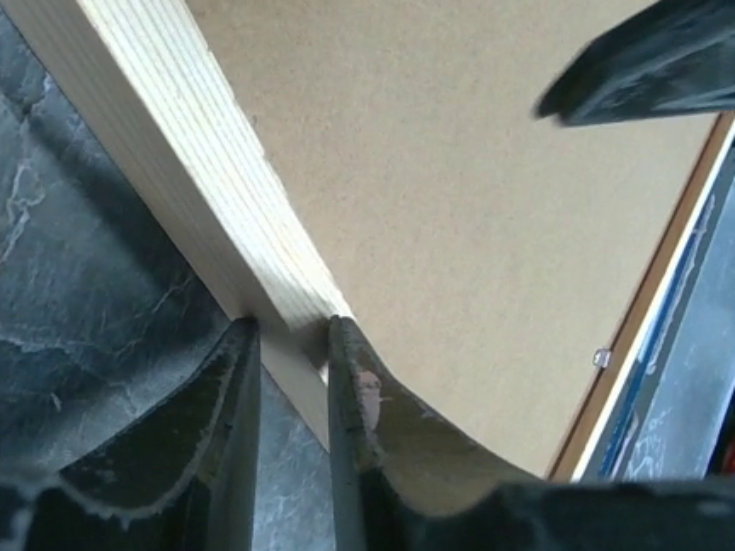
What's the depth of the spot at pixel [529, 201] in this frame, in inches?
9.8 inches.

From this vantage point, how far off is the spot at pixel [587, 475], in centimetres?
43.0 centimetres.

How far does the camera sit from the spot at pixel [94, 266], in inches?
4.8 inches.

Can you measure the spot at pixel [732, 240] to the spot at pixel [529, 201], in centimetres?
46.0 centimetres.

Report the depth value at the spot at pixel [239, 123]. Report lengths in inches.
4.4 inches.

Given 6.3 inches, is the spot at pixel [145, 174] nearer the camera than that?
Yes.

